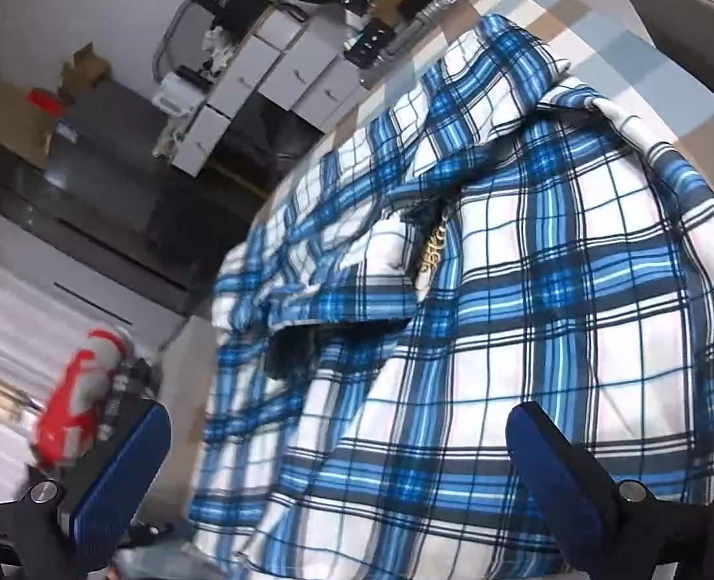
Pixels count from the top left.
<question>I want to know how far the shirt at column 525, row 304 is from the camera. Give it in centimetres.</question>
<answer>~19.5 cm</answer>
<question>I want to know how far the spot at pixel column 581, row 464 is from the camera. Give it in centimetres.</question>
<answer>~7.4 cm</answer>
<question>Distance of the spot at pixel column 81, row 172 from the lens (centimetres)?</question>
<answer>~167.7 cm</answer>
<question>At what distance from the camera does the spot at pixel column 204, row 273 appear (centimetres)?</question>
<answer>~227.8 cm</answer>
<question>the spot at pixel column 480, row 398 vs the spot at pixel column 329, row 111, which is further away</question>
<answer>the spot at pixel column 329, row 111</answer>
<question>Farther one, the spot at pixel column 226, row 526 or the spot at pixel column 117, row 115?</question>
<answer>the spot at pixel column 117, row 115</answer>
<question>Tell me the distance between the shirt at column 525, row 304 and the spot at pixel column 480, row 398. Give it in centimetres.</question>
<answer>~5.3 cm</answer>
